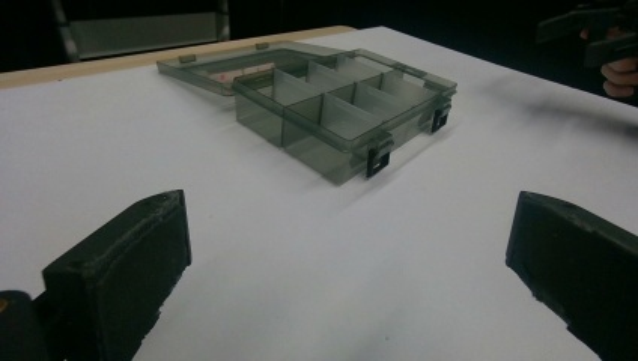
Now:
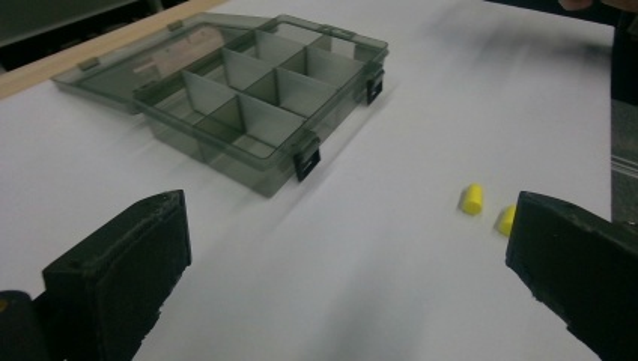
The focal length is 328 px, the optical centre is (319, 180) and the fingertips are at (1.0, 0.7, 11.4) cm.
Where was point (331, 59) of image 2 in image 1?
[405, 86]
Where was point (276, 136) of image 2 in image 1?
[351, 133]
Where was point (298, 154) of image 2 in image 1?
[375, 148]
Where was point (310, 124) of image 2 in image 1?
[388, 126]
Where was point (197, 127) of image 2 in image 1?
[289, 108]
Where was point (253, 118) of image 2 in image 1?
[331, 117]
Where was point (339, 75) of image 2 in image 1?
[412, 99]
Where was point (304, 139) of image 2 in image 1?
[380, 137]
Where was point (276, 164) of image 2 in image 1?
[353, 153]
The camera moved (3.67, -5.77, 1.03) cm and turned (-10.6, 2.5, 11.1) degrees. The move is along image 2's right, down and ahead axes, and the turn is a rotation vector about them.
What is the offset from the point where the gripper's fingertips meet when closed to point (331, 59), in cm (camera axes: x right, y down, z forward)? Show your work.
In image 1: (405, 86)
Lens distortion: small
Without the rotation = (405, 86) rotated by (10.6, -2.5, -11.1) degrees = (369, 2)
Disparity in y = 2 - 59 = -57 px
Pixels from centre = 2 - 180 = -178 px
Depth = (focal length * move down - pixels from centre * move ahead) / disparity = (328 * (-5.77) - (-178) * 1.03) / (-57) = (-1892.56 - (-183.34)) / (-57) = -1709.22 / (-57) = 30.0 cm
Right of the camera ≈ 1.2 cm
Down from the camera ≈ -11.2 cm
Offset = (right, down, depth) - fingertips = (1.2, -11.2, 30.0) - (1.0, 0.7, 11.4) = (0.2, -11.9, 18.6) cm
Between the fingers? no
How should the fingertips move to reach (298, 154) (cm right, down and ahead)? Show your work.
In image 1: (375, 148)
Lens distortion: small
Without the rotation = (375, 148) rotated by (10.6, -2.5, -11.1) degrees = (349, 76)
Disparity in y = 76 - 154 = -78 px
Pixels from centre = 76 - 180 = -104 px
Depth = (focal length * move down - pixels from centre * move ahead) / disparity = (328 * (-5.77) - (-104) * 1.03) / (-78) = (-1892.56 - (-107.12)) / (-78) = -1785.44 / (-78) = 22.9 cm
Right of the camera = (x - centre x) * depth / focal length = (298 - 319) * 22.9 / 328 = -1.5 cm
Down from the camera = (y - centre y) * depth / focal length = (154 - 180) * 22.9 / 328 = -1.8 cm
Offset = (right, down, depth) - fingertips = (-1.5, -1.8, 22.9) - (1.0, 0.7, 11.4) = (-2.5, -2.5, 11.5) cm
Between the fingers? no
